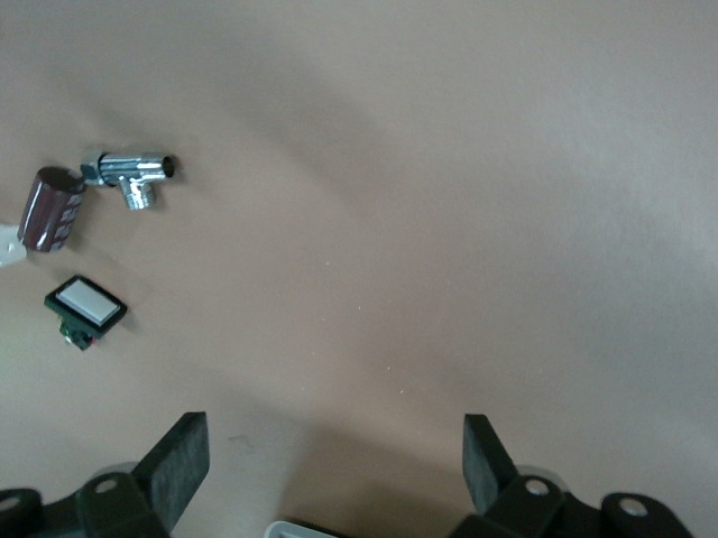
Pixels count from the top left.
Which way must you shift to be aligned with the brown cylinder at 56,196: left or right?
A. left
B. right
A
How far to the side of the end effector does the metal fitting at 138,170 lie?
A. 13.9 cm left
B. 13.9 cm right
A
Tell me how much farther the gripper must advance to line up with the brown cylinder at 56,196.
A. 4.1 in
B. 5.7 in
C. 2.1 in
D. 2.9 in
B
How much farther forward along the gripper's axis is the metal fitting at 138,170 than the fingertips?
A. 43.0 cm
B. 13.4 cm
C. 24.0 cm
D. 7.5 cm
B
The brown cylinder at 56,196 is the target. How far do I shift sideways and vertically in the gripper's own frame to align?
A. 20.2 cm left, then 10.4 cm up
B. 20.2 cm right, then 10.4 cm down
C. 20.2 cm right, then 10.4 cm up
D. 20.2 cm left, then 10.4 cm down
A
